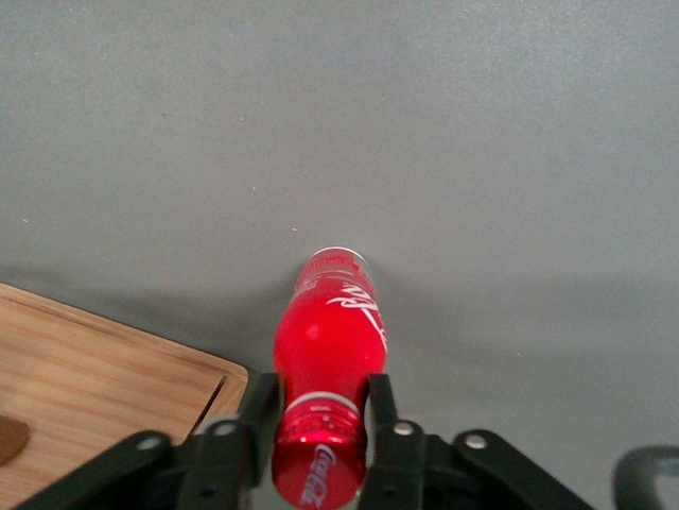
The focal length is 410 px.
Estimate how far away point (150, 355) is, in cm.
26.9
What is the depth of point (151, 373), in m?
0.253
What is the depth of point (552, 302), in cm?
30.6
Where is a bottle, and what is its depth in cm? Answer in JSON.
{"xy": [331, 339], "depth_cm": 16.3}
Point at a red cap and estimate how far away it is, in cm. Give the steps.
Location: (319, 448)
Edges: (274, 452), (364, 455)
Span in pixels = √((364 − 274)² + (455 − 452)²) = 90 px
True span ≈ 2.6 cm
Depth = focal length × true span / span in pixels = 410 × 2.6 / 90 = 11.8 cm
